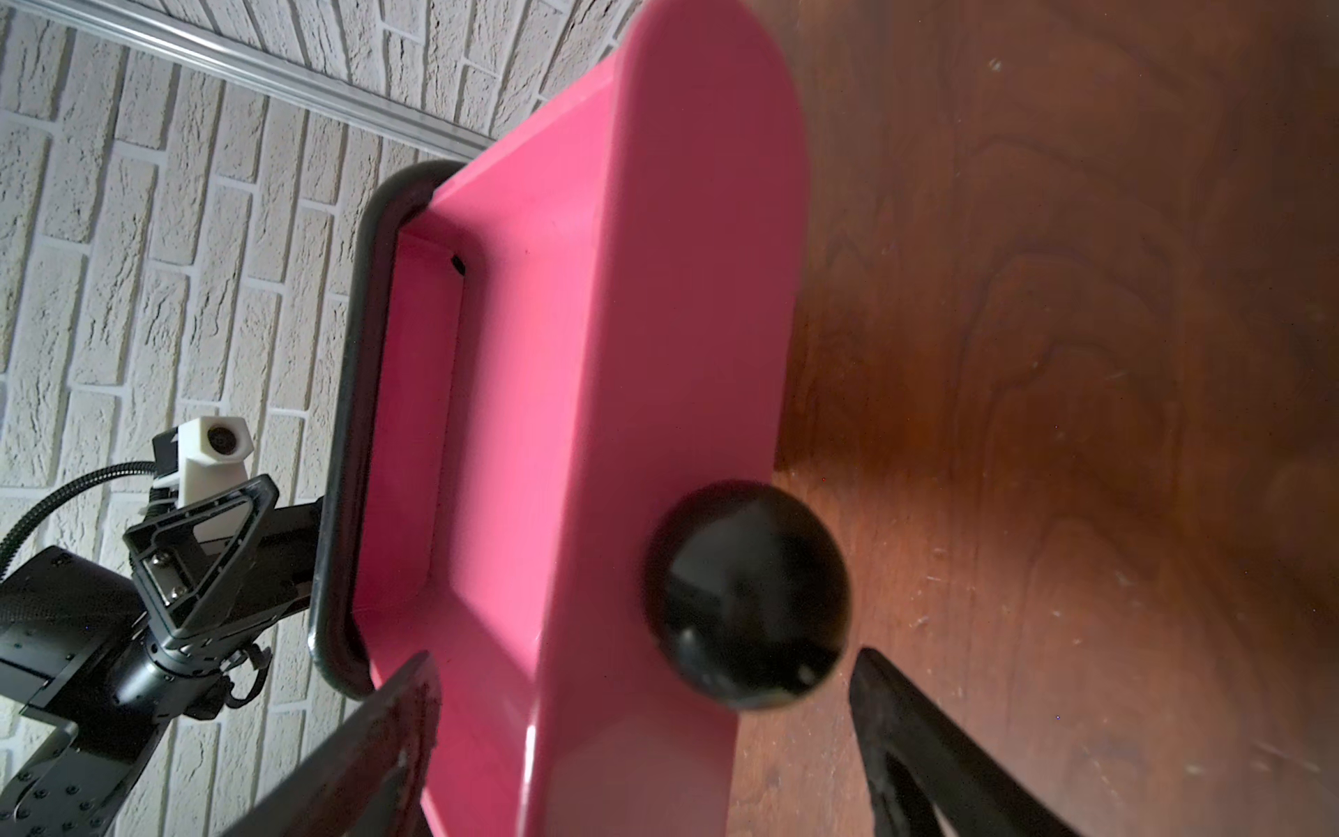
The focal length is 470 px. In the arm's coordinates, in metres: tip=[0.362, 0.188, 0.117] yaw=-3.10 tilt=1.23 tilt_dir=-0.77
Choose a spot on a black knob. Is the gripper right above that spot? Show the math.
Black knob: at (746, 570)
Where the gripper would land: (957, 643)
Error right in the picture ≈ 0.045 m, ignoring height (the point only appears left of the landing spot because of the viewpoint)
Error up in the picture ≈ 0.020 m
Picture right, in the arm's axes = (cos(yaw), sin(yaw)) = (cos(-3.10), sin(-3.10)) = (-0.999, -0.042)
Picture up, in the arm's axes = (-sin(yaw), cos(yaw)) = (0.042, -0.999)
Move = error right * picture right + error up * picture up = 0.045 * (-0.999, -0.042) + 0.020 * (0.042, -0.999) = (-0.044, -0.022) m
New position = tip + move = (0.362, 0.188) + (-0.044, -0.022) = (0.318, 0.166) m
Distance to move = sqrt((-0.044)^2 + (-0.022)^2) = 0.049 m
Lined up (within 0.02 m)? 0.049 >= 0.02, so no
